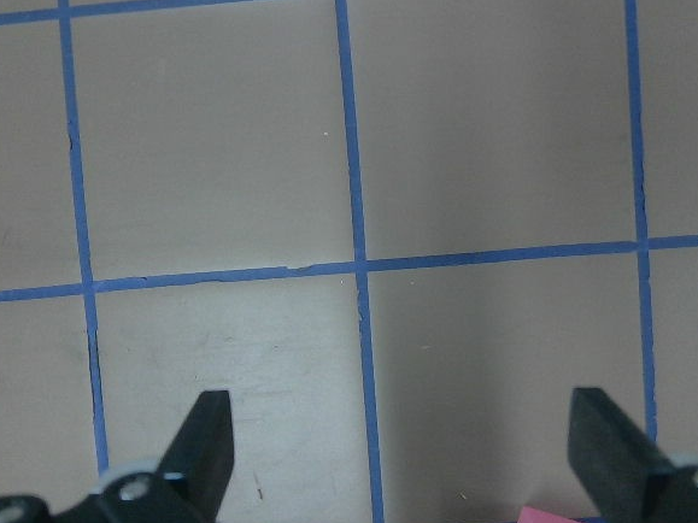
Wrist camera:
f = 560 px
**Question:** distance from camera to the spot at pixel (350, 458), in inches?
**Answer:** Around 19.2 inches.

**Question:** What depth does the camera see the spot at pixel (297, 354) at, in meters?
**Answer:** That's 0.485 meters.

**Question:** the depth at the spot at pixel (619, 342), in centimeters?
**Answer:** Somewhere near 47.5 centimeters.

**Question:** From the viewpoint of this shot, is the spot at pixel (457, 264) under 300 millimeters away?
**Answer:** Nope.

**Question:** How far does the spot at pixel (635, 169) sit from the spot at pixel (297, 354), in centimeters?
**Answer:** Looks like 32.7 centimeters.

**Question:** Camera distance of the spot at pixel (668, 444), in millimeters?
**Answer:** Around 476 millimeters.

